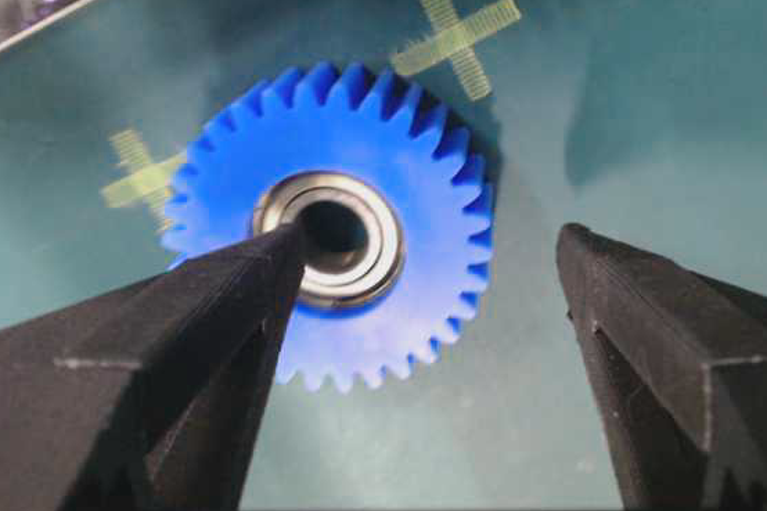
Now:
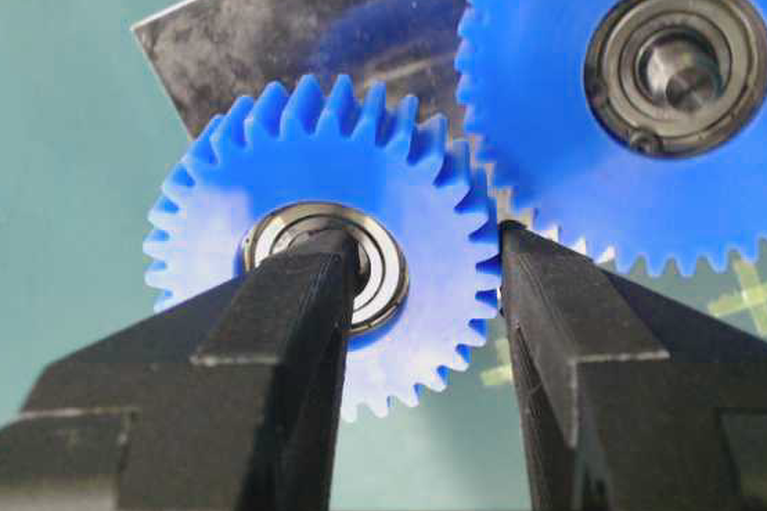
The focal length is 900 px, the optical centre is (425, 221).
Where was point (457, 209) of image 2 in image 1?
moved
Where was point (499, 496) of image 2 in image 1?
hidden
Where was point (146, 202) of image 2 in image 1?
out of view
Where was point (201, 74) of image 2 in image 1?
out of view
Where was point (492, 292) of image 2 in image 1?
moved
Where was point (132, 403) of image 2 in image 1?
on the gripper
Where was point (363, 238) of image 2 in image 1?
moved
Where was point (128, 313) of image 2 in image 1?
out of view
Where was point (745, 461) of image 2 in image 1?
on the gripper
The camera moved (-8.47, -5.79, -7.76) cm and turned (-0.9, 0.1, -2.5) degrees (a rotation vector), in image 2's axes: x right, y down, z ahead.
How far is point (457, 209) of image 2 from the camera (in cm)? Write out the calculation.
In image 1: it moved, so can't triangulate
Depth ≈ 15.0 cm
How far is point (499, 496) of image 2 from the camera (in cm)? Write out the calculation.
In image 1: hidden, so can't triangulate
Depth ≈ 28.4 cm
